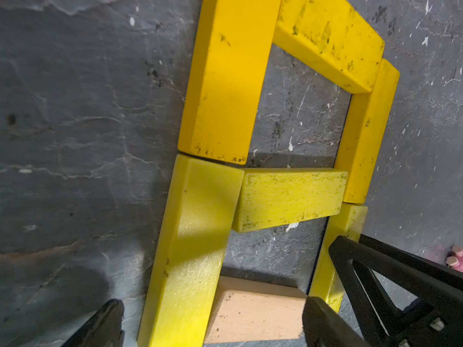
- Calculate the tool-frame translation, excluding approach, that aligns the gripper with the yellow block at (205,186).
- Left by 0.4 cm, then up by 4.4 cm
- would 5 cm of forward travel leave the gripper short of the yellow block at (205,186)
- No
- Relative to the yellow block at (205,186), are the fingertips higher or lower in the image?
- Lower
